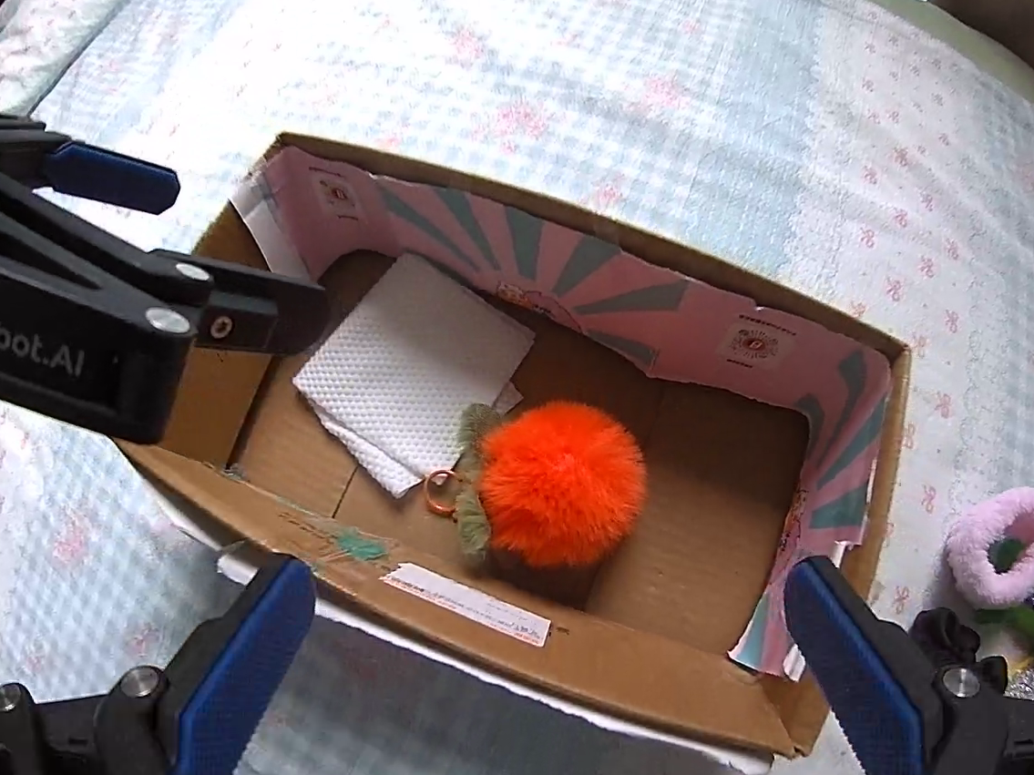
If a cloth is pulled across the picture starting from the left edge, which gets covered first: the orange pom-pom keychain or the pink scrunchie? The orange pom-pom keychain
With image x growing to the right, if the target is the orange pom-pom keychain and the gripper is at the pink scrunchie, is the error (target x minus gripper x) negative or positive? Negative
